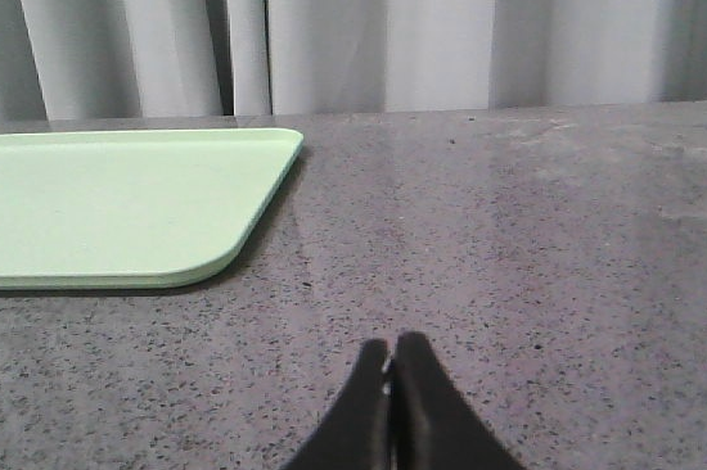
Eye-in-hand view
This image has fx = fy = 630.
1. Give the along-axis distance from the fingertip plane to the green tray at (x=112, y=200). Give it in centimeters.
~31.8 centimeters.
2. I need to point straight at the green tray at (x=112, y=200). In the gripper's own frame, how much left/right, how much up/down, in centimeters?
19.9 centimeters left; 7.8 centimeters down.
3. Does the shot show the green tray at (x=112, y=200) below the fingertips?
No.
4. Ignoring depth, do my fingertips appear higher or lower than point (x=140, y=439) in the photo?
Higher.
